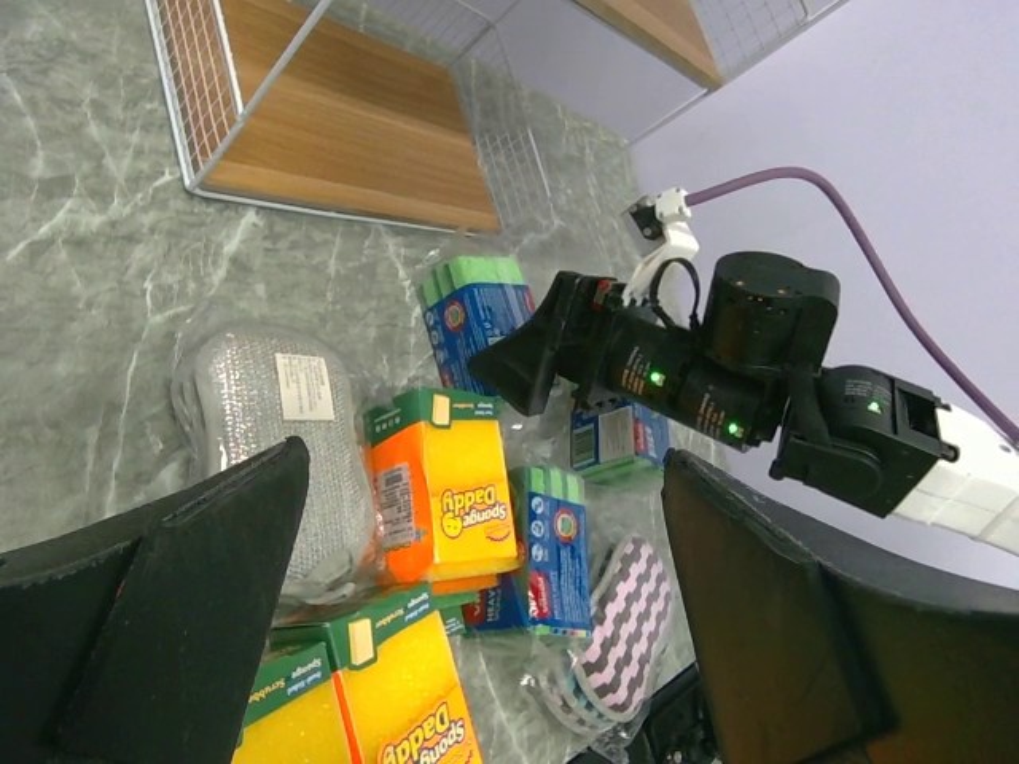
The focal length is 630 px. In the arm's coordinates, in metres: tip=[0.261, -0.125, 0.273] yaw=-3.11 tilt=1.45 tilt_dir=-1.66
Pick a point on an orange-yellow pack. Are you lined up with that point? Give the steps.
Orange-yellow pack: pixel (437, 441)
Spot straight below the gripper: (134, 599)
Offset right in the picture ~ 0.133 m
Offset up in the picture ~ 0.110 m
Picture right, in the arm's axes = (cos(yaw), sin(yaw)) = (cos(-3.11), sin(-3.11)) = (-1.000, -0.032)
Picture up, in the arm's axes = (-sin(yaw), cos(yaw)) = (0.032, -1.000)
Move = offset right * picture right + offset up * picture up = 0.133 * (-1.000, -0.032) + 0.110 * (0.032, -1.000) = (-0.129, -0.114) m
Goal = tip + move = (0.261, -0.125) + (-0.129, -0.114) = (0.132, -0.239) m
Length of the move = sqrt((-0.129)**2 + (-0.114)**2) = 0.172 m
Lined up (within 0.02 m)? 0.172 >= 0.02, so no
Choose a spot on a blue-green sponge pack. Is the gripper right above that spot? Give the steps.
Blue-green sponge pack: pixel (543, 597)
Spot straight below the gripper: (134, 599)
Offset right in the picture ~ 0.226 m
Offset up in the picture ~ 0.025 m
Picture right, in the arm's axes = (cos(yaw), sin(yaw)) = (cos(-3.11), sin(-3.11)) = (-1.000, -0.032)
Picture up, in the arm's axes = (-sin(yaw), cos(yaw)) = (0.032, -1.000)
Move = offset right * picture right + offset up * picture up = 0.226 * (-1.000, -0.032) + 0.025 * (0.032, -1.000) = (-0.225, -0.032) m
Goal = tip + move = (0.261, -0.125) + (-0.225, -0.032) = (0.036, -0.157) m
Length of the move = sqrt((-0.225)**2 + (-0.032)**2) = 0.227 m
Lined up (within 0.02 m)? 0.227 >= 0.02, so no
